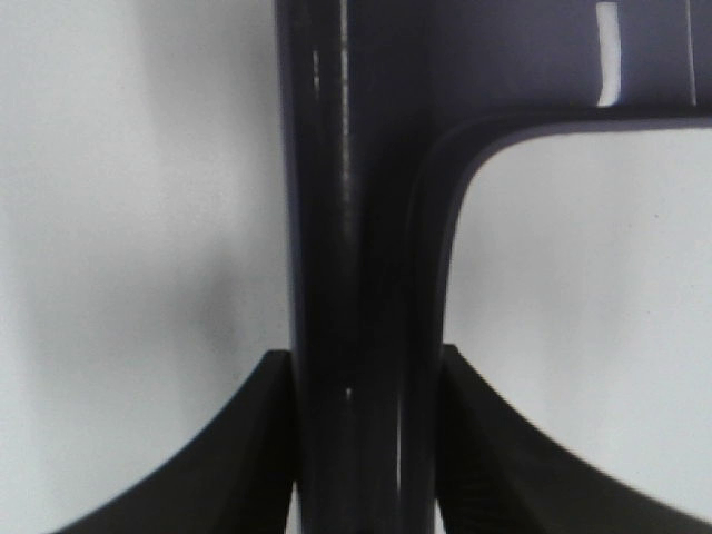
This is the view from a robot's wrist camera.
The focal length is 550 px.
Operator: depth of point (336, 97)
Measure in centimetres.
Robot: 12.3 centimetres
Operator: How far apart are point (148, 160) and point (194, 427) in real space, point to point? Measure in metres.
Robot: 0.077 metres
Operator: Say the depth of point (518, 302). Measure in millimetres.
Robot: 169 millimetres
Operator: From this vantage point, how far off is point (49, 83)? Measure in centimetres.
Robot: 13.4 centimetres
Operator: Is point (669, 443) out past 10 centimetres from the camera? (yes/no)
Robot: yes
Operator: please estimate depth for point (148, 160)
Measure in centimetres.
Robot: 14.1 centimetres
